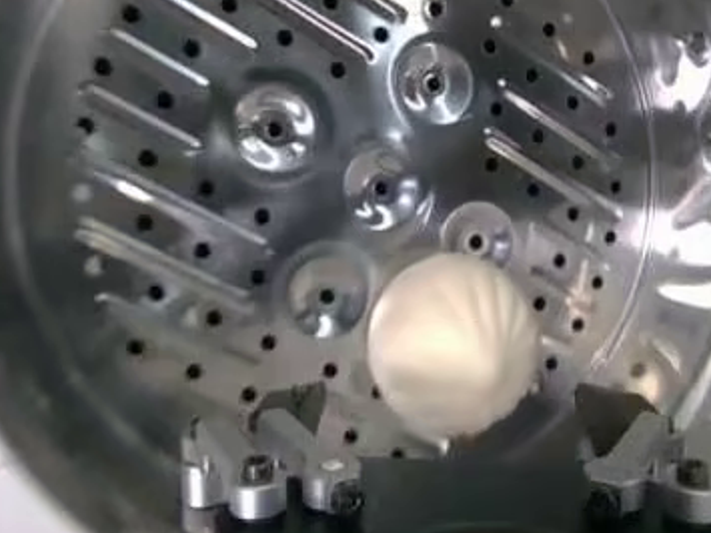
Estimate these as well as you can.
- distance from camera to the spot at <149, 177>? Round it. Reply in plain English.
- Roughly 26cm.
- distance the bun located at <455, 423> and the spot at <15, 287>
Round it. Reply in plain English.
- They're about 17cm apart.
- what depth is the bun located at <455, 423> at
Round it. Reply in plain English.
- 26cm, roughly.
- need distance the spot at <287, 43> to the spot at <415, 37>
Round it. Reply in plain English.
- Around 6cm, point to point.
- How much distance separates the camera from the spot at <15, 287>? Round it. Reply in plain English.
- 25cm from the camera.
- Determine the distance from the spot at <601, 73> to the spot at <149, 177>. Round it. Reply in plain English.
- Estimated: 21cm.
